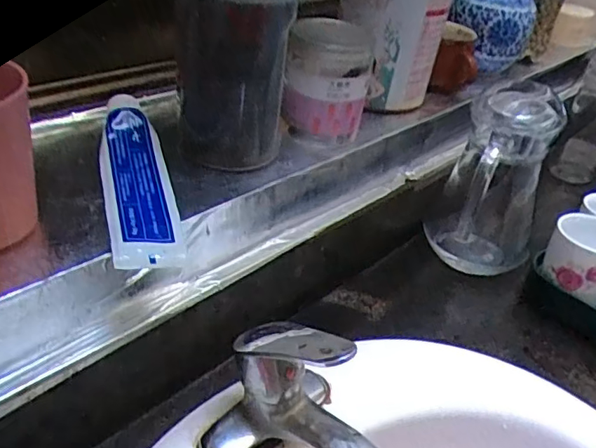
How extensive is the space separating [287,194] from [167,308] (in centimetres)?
15.2

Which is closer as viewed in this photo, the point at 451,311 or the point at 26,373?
the point at 26,373

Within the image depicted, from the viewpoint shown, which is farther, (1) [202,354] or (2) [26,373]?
(1) [202,354]

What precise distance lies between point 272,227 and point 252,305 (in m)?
0.076

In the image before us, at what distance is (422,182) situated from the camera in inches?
25.99

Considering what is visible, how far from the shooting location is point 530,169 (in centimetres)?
59.9

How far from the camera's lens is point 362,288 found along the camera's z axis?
614mm

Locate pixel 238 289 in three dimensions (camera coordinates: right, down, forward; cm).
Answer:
(-5.3, 5.9, 48.1)

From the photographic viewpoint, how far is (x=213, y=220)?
0.441m

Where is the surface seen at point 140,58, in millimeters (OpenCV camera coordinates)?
(-162, -170, 556)

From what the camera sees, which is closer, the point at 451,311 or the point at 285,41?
the point at 285,41

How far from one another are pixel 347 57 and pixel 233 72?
0.347 feet

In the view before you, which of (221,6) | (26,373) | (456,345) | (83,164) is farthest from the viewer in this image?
(456,345)

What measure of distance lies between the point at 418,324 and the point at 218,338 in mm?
226

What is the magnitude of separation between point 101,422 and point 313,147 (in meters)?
0.312

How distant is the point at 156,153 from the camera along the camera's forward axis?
46.3 centimetres

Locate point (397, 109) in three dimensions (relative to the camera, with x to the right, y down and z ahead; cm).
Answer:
(11.9, -13.7, 64.7)

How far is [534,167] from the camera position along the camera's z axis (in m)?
0.599

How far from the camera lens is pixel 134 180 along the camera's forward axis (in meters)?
0.438

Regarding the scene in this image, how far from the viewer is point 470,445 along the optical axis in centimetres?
48.6

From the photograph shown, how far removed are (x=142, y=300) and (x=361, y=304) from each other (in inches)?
10.14

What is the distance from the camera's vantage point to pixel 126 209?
410 mm

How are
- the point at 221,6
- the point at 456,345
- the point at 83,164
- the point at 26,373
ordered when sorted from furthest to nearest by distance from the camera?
1. the point at 456,345
2. the point at 83,164
3. the point at 221,6
4. the point at 26,373
